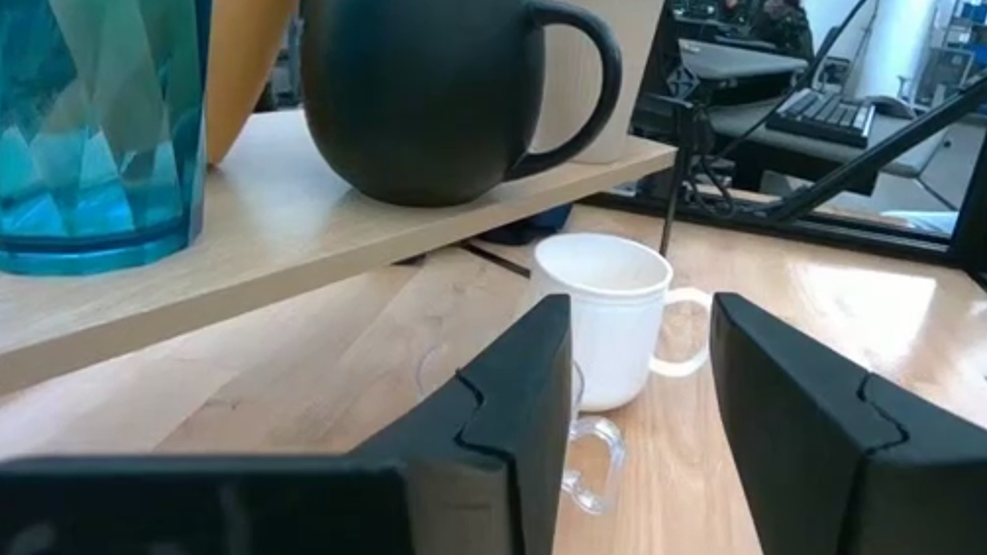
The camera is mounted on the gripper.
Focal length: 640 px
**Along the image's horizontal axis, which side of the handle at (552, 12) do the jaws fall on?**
Right

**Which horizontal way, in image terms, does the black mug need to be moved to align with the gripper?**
Right

